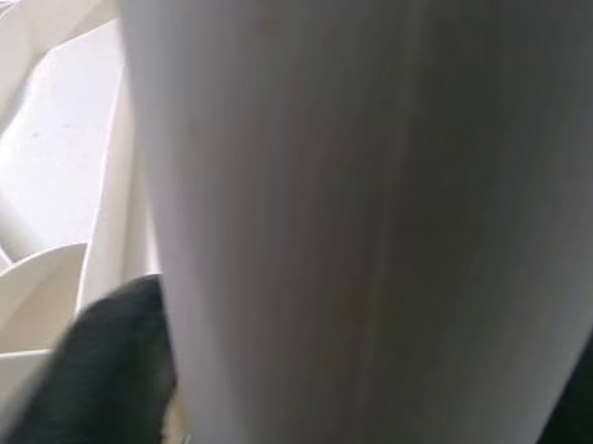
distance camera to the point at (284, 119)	1.9 in
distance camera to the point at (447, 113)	1.8 in
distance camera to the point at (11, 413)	2.3 in
